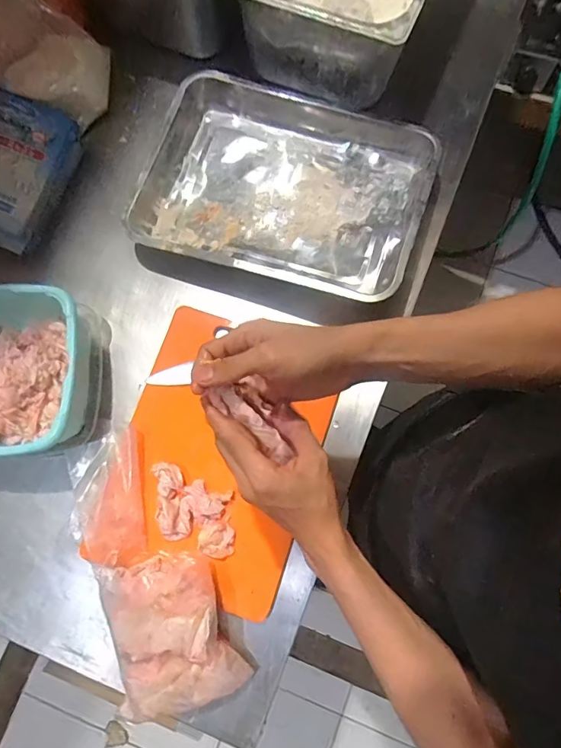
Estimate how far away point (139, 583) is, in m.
0.493
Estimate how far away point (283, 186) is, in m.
0.585
